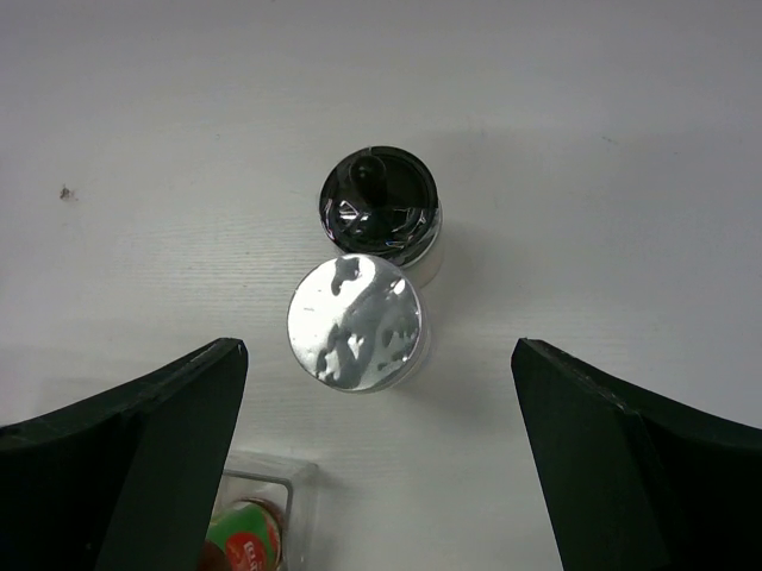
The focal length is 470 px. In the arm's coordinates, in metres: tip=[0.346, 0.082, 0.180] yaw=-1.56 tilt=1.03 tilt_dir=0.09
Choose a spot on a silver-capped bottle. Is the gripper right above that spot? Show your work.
Silver-capped bottle: pixel (358, 321)
Going straight down, the gripper lands at: (391, 352)
Gap right in the picture: about -0.013 m
Gap up in the picture: about 0.012 m
Picture right, in the arm's axes = (cos(yaw), sin(yaw)) = (cos(-1.56), sin(-1.56)) = (0.011, -1.000)
Picture up, in the arm's axes = (-sin(yaw), cos(yaw)) = (1.000, 0.011)
Move = gap right * picture right + gap up * picture up = -0.013 * (0.011, -1.000) + 0.012 * (1.000, 0.011) = (0.012, 0.013) m
New position = tip + move = (0.346, 0.082) + (0.012, 0.013) = (0.358, 0.095) m
Length of the move = sqrt(0.012^2 + 0.013^2) = 0.018 m
Lined up (within 0.02 m)? 0.018 < 0.02, so yes
